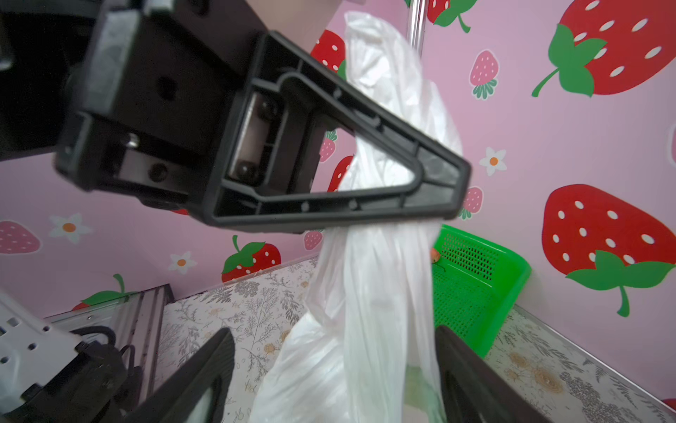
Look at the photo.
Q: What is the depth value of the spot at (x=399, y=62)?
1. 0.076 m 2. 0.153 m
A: 1
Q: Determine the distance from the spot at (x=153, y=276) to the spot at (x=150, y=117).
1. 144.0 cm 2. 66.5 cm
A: 2
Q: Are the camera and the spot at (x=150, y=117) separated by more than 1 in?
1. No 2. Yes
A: 2
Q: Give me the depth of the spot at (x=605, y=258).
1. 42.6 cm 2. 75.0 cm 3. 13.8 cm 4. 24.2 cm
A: 1
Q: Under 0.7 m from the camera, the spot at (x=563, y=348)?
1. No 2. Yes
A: 2
